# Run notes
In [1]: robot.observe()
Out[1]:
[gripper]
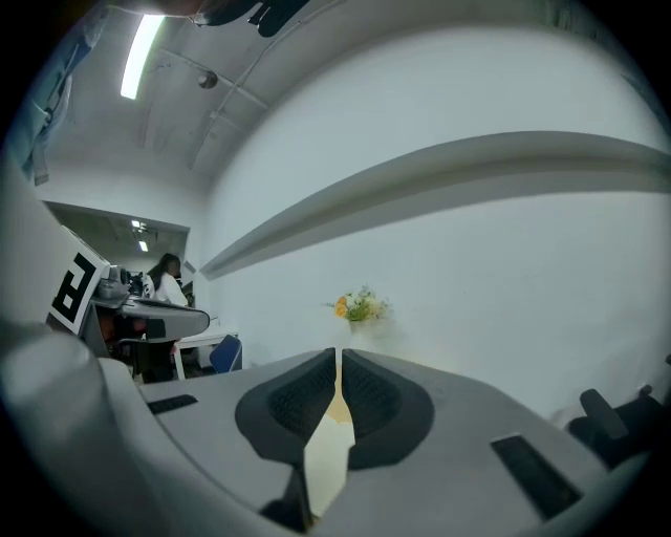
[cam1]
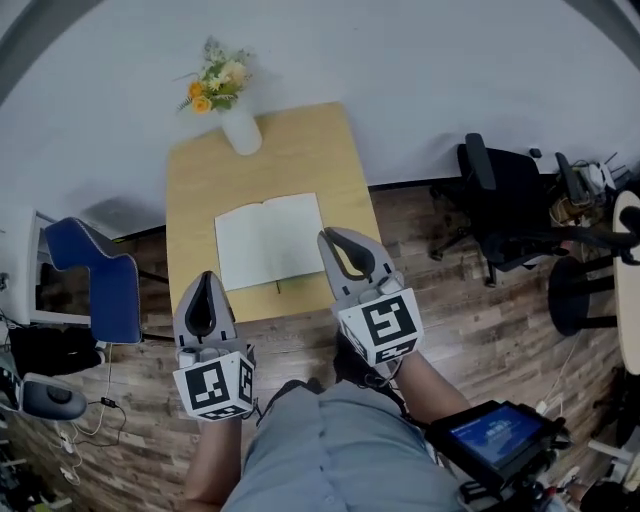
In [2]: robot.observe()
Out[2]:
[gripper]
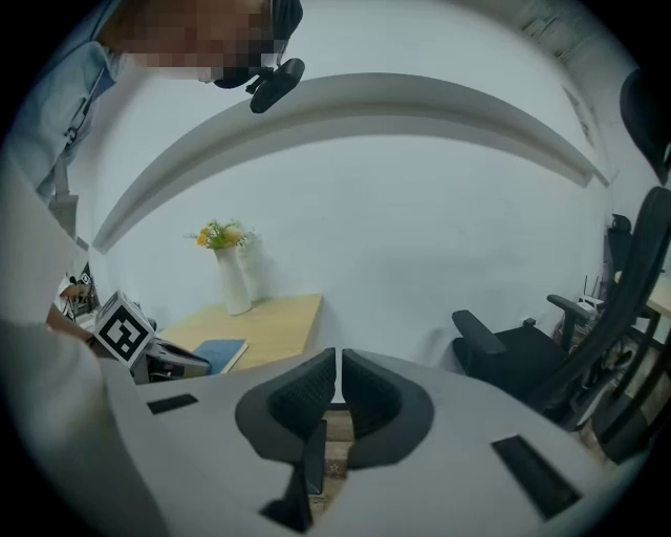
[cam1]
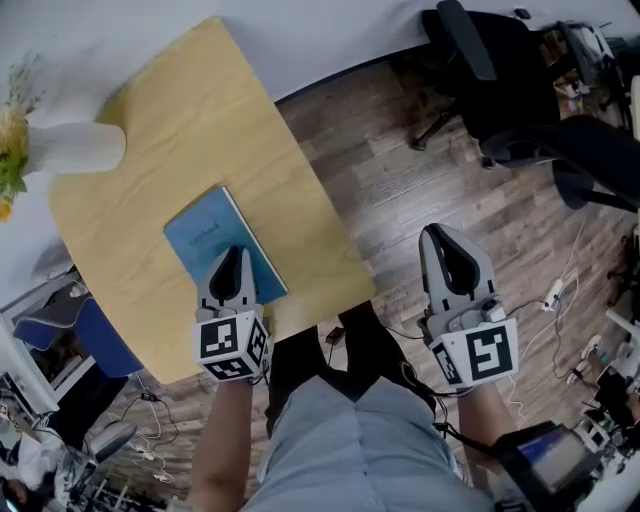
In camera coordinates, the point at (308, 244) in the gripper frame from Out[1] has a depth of 87 cm.
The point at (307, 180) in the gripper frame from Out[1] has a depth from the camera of 69 cm.
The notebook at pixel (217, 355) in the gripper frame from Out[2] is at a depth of 27 cm.
